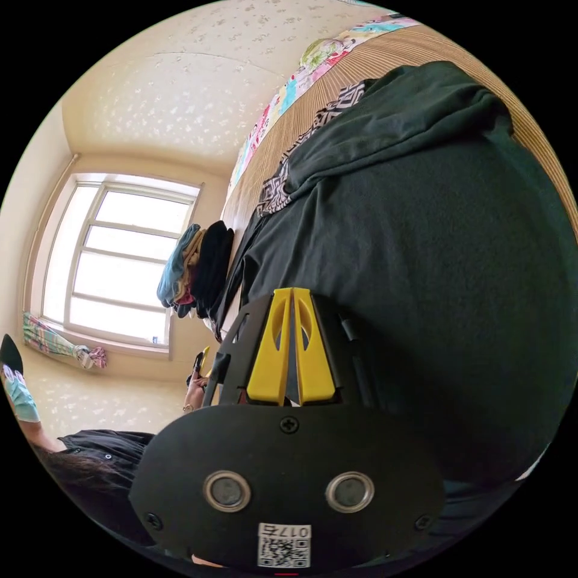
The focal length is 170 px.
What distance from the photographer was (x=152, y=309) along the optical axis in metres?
1.52

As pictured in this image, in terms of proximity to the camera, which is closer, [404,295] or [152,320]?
[404,295]

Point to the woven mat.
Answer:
(385, 66)

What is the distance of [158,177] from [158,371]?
224.0cm

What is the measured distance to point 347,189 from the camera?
0.534ft

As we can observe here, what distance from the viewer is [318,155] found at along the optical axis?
199 mm

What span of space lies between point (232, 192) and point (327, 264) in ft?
4.01

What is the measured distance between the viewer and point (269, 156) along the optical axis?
19.76 inches

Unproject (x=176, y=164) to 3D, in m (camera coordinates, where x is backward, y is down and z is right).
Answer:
(-1.447, -1.628, -1.421)

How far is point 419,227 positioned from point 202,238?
0.84m

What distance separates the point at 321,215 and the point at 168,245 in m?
2.13

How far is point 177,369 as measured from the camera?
1.49m

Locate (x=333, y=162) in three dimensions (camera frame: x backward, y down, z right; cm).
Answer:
(-17.2, -16.7, 5.6)

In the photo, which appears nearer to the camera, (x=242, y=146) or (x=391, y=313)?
(x=391, y=313)

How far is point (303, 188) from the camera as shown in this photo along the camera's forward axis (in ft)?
0.74

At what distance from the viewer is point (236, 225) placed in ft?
2.37

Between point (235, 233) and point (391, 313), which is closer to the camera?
point (391, 313)

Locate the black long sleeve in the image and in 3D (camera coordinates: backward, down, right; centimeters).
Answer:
(421, 253), at (-9.7, -2.9, 9.4)

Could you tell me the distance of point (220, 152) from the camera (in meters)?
1.41
